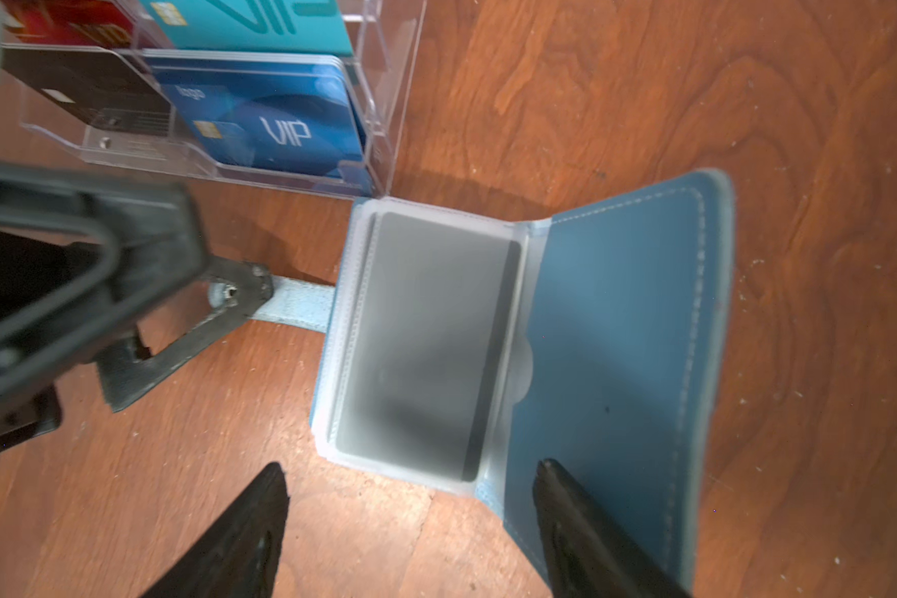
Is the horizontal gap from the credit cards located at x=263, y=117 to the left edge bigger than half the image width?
no
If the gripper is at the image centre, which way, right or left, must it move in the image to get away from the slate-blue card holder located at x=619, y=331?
left
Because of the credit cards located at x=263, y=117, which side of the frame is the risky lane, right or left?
left
